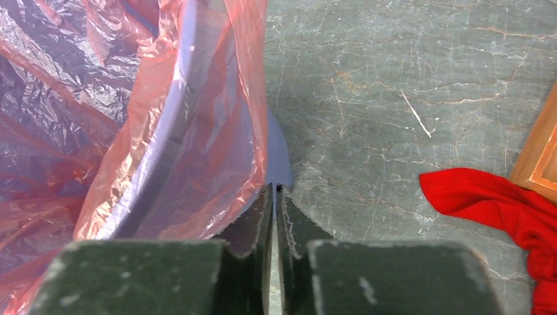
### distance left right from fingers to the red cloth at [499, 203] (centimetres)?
21.2cm to the right

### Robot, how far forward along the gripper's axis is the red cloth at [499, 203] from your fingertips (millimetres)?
54mm

